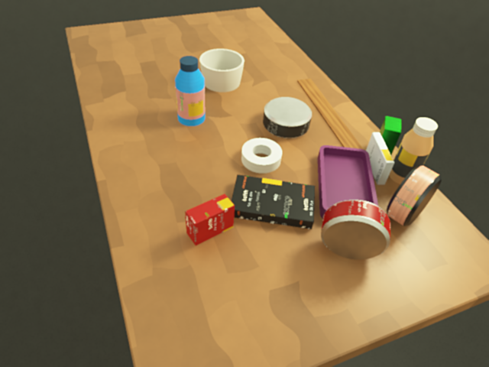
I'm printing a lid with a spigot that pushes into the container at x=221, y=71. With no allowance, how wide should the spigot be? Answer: about 80 mm
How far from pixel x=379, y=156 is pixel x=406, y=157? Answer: about 40 mm
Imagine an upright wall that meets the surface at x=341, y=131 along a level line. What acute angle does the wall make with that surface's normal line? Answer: about 0 degrees
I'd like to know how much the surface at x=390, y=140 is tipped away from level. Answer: about 90 degrees
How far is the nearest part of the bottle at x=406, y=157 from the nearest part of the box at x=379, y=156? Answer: about 15 mm
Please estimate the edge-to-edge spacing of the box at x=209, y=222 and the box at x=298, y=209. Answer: about 5 mm
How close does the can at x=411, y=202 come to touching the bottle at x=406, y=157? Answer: about 24 mm
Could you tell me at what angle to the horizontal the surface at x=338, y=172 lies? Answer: about 0 degrees
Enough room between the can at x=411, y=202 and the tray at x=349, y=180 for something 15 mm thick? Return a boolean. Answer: false
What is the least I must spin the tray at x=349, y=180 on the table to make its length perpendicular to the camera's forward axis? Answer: about 84 degrees
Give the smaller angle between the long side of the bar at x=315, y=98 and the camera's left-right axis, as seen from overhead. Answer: about 73 degrees
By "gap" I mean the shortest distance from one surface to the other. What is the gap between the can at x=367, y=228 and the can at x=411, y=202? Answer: about 37 mm
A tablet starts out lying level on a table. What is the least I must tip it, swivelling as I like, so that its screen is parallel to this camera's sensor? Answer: about 44 degrees
